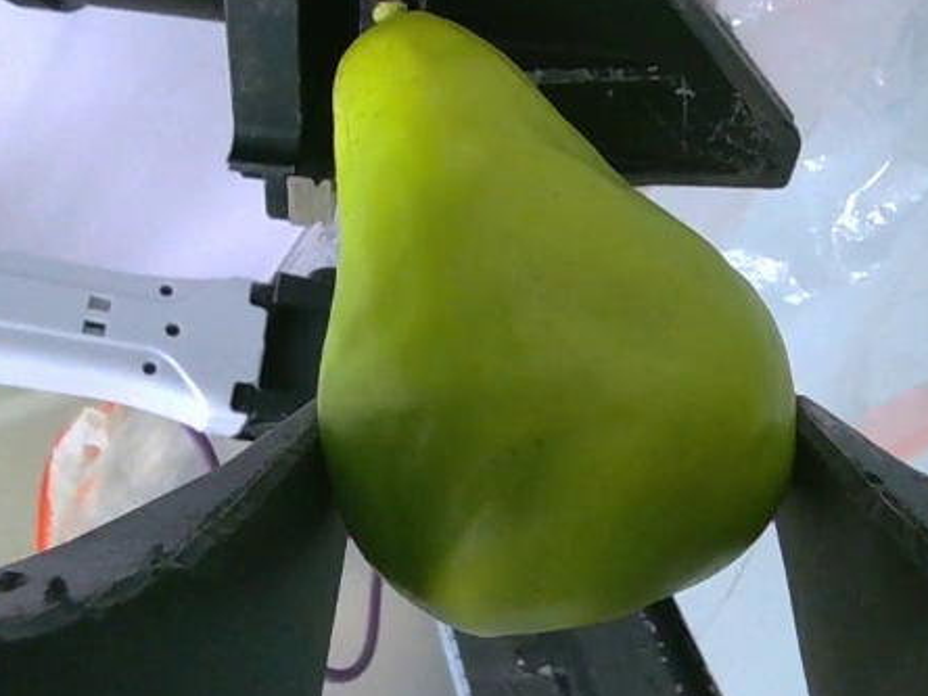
I'm about to grab the yellow-green pear at 559,393. How wide is it (inches)?
2.6
